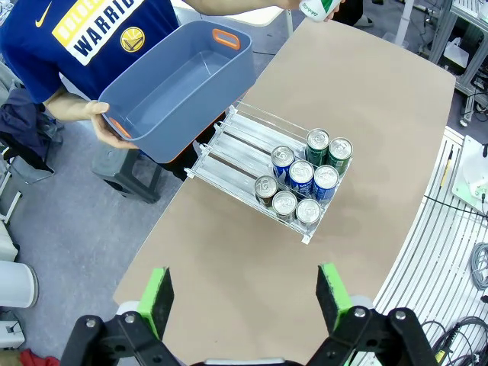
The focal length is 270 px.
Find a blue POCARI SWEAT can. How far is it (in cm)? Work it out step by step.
Position in the image: (325, 177)
Opposite edges: (313, 183), (337, 184)
Size in the image = √((337 - 313)² + (184 - 183)²) = 24 px
Physical size ≈ 5.0 cm
Distance from the camera = focal length · physical size / size in the image = 270 · 5.0 / 24 = 56.2 cm
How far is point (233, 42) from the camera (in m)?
0.50
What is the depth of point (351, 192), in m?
0.67
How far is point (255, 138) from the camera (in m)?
0.76
